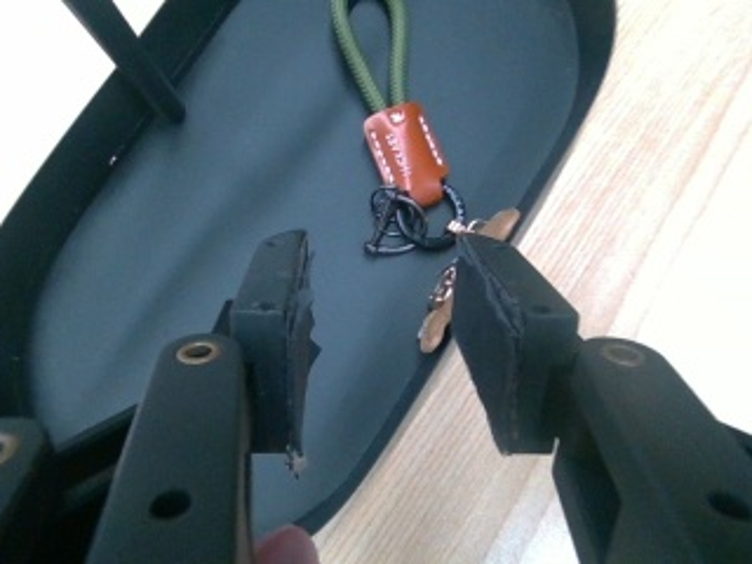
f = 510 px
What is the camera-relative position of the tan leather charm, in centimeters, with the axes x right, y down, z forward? (2.2, -5.0, 19.7)
